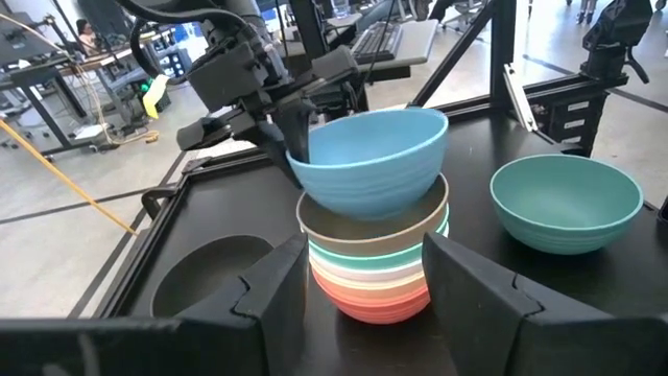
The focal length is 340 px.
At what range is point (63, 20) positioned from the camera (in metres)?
3.797

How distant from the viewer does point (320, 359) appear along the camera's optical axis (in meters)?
0.358

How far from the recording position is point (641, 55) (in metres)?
2.909

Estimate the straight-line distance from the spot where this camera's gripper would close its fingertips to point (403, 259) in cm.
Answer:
18.8

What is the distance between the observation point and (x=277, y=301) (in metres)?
0.068

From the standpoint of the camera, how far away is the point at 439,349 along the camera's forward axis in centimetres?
34.0

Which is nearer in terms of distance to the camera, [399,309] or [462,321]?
[462,321]

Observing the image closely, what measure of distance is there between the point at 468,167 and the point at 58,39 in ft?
16.105

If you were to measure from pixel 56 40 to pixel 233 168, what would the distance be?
14.629 ft

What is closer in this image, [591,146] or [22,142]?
[591,146]

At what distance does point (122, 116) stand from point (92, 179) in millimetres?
1298

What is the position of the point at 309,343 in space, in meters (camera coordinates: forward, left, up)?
(0.376, 0.030, -0.170)

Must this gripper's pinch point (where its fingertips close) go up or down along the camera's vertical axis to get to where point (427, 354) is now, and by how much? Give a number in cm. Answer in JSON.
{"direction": "down", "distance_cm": 14.6}

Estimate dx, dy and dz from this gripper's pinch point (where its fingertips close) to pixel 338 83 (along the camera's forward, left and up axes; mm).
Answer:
(178, 8, 111)

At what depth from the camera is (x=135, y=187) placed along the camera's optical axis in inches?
115.40

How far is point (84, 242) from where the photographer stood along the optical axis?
2.360m

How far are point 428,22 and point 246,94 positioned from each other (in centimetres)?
136.7

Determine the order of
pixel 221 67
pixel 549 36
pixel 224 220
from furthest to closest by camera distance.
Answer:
pixel 549 36 > pixel 224 220 > pixel 221 67

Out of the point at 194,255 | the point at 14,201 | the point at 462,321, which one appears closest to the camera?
the point at 462,321

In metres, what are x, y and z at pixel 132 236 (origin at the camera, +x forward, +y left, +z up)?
(2.314, 1.413, -0.315)

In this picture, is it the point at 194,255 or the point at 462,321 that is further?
the point at 194,255

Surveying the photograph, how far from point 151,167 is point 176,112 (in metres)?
1.619

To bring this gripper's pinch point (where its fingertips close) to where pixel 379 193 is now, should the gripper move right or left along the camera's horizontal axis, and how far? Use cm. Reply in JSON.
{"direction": "right", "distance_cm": 2.3}

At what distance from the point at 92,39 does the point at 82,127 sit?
3.547 feet

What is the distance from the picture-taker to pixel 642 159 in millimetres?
1821

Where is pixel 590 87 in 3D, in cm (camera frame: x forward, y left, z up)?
(72.5, -55.1, 22.5)

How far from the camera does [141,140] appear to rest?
3925 mm
